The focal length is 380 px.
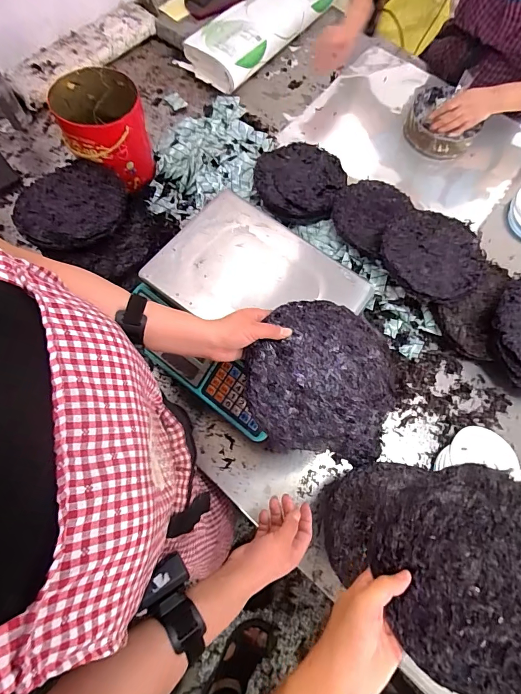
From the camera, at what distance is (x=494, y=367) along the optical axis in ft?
2.502

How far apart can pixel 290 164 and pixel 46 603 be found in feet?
2.843

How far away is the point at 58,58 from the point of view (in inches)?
36.87

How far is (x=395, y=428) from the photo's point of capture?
2.382 ft

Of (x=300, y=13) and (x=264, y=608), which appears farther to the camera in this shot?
(x=264, y=608)

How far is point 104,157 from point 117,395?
0.672m

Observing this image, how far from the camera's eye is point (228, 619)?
408mm

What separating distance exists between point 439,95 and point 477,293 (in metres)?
0.504

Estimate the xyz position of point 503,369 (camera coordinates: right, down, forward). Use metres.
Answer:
(0.479, 0.044, 0.754)

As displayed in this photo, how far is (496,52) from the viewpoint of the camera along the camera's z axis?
90.5 cm

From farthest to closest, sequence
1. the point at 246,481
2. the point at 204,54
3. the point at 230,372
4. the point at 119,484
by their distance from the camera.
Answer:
the point at 204,54 > the point at 246,481 > the point at 230,372 > the point at 119,484

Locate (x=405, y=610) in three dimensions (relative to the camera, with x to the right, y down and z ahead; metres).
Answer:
(0.144, 0.261, 0.379)

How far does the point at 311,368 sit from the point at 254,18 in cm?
99.9

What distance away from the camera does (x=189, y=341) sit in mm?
486

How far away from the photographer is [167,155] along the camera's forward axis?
87.1 centimetres

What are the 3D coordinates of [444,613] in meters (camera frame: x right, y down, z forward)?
(0.178, 0.260, 0.372)

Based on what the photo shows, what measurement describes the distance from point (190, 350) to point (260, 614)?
1091 mm

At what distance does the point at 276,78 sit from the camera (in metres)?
1.001

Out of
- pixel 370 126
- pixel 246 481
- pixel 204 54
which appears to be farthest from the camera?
pixel 370 126

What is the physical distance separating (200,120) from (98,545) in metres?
0.965

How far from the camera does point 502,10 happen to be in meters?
0.828

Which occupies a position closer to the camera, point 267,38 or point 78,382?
point 78,382

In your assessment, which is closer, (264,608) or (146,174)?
(146,174)
